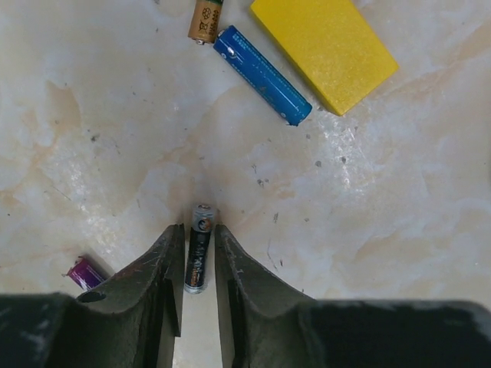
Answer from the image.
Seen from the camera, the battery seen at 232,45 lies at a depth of 5 in.
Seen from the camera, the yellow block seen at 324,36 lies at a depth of 4 in.
